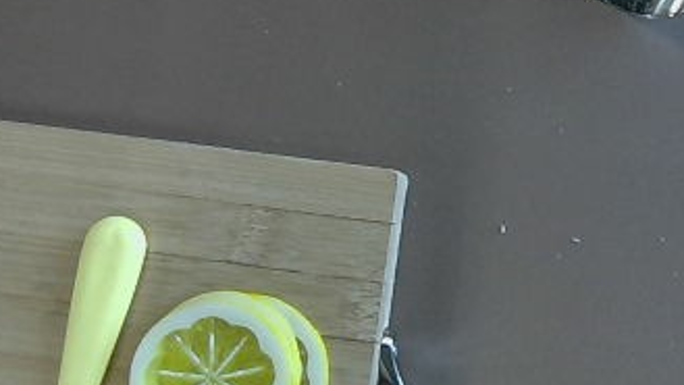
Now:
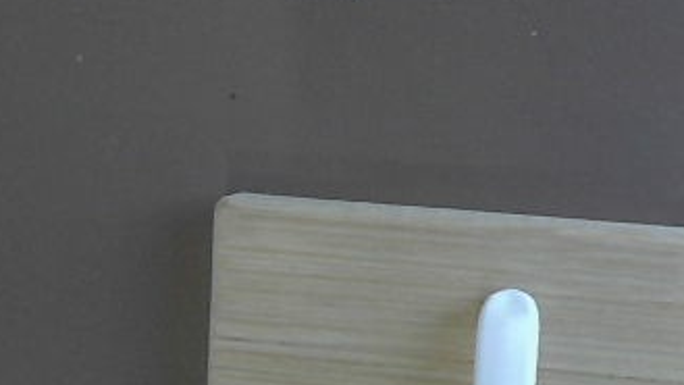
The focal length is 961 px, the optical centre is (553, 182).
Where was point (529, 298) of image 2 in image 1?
out of view
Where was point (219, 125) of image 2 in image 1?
out of view
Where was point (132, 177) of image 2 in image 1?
out of view
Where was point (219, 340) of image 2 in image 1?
out of view
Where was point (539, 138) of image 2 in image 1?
out of view
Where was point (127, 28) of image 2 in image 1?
out of view
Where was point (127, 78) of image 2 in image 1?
out of view
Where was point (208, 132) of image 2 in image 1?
out of view
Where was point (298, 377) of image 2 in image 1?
out of view
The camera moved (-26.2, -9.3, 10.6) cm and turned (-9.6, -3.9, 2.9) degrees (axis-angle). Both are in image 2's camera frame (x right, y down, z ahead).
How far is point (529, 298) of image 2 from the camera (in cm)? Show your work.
Same point in image 1: out of view, so can't triangulate
Depth by eye ≈ 26.7 cm
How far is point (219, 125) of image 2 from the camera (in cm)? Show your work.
Same point in image 1: out of view, so can't triangulate
Depth by eye ≈ 29.0 cm
